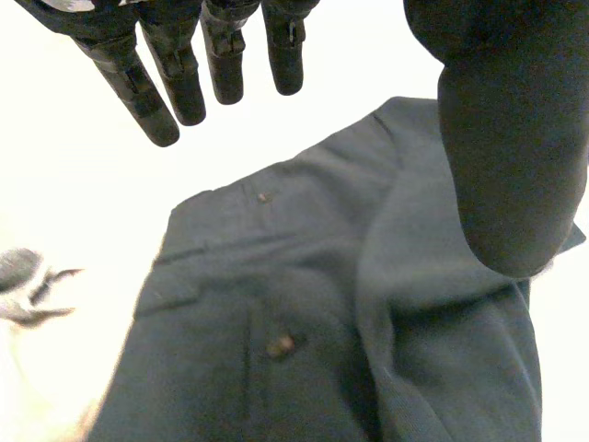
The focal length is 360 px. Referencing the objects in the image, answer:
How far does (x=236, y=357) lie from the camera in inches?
9.97

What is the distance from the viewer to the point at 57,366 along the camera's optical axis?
255mm

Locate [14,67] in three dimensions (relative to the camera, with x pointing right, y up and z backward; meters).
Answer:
(-0.411, 0.229, -0.524)

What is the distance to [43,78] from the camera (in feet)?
1.794

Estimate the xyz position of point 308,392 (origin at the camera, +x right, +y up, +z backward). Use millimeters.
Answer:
(9, -108, -230)

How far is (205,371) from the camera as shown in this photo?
24.8cm

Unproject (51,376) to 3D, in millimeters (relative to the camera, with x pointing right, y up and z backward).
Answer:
(-170, -106, -249)

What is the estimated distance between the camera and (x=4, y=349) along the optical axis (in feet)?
0.862

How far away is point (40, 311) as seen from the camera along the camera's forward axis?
29.2 cm

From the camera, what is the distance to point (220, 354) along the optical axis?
10.08 inches

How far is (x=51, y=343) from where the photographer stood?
0.889 feet

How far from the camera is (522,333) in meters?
0.249

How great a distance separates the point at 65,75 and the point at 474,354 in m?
0.656
